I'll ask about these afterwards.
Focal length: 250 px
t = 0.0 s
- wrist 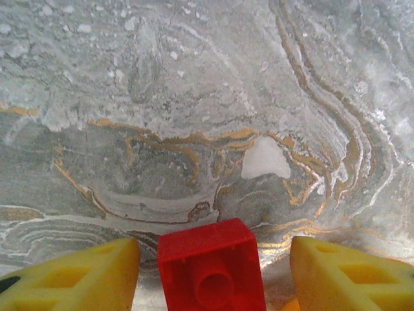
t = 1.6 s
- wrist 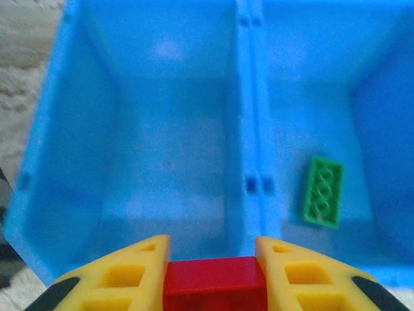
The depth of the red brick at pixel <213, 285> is 8 centimetres.
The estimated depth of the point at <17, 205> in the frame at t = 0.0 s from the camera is 9 centimetres.
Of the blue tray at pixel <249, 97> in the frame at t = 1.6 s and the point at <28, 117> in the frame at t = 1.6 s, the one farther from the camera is the point at <28, 117> in the frame at t = 1.6 s.
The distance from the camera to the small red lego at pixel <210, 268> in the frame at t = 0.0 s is 8 centimetres.
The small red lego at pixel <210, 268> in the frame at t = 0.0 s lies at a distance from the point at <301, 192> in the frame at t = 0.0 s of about 5 centimetres.
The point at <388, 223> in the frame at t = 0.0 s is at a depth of 12 centimetres.
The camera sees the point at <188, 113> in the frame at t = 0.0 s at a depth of 10 centimetres.
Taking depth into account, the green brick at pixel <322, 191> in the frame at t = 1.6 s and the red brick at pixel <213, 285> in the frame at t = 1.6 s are 21 centimetres apart.
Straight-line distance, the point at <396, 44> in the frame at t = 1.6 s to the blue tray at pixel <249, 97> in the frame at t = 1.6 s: 17 centimetres.
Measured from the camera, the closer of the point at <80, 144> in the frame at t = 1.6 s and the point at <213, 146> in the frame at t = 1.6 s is the point at <80, 144> in the frame at t = 1.6 s.
